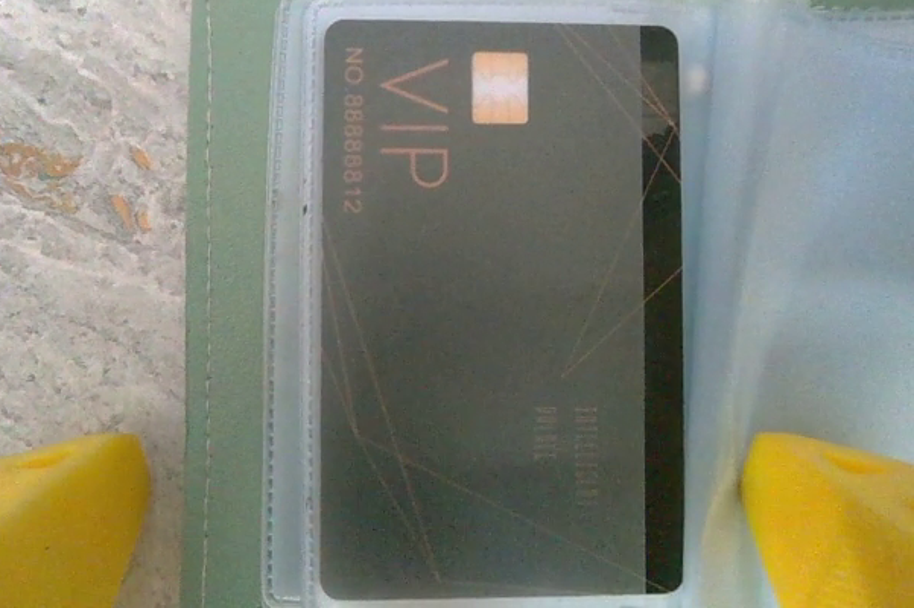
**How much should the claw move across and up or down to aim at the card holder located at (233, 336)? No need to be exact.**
left: 35 millimeters; up: 15 millimeters

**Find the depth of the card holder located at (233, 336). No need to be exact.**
approximately 98 millimeters

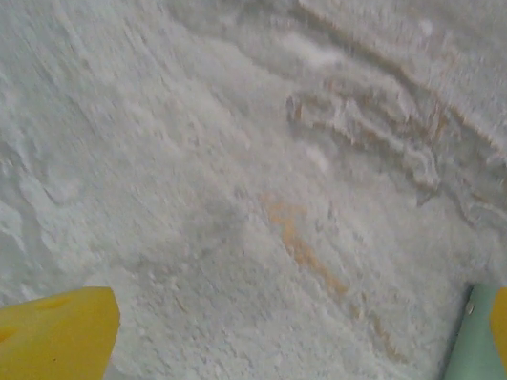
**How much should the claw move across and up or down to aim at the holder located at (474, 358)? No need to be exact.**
right: 101 millimeters; down: 125 millimeters

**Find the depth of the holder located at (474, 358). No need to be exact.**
approximately 219 millimeters

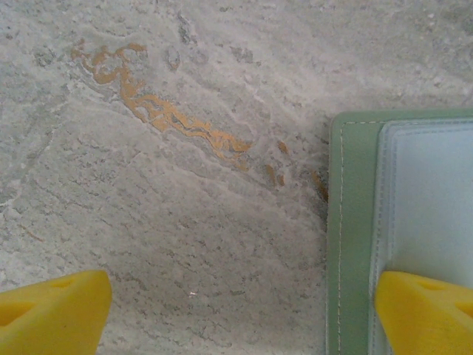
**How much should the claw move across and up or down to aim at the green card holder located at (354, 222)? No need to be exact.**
right: 34 millimeters; up: 21 millimeters

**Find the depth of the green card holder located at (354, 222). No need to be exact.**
approximately 89 millimeters

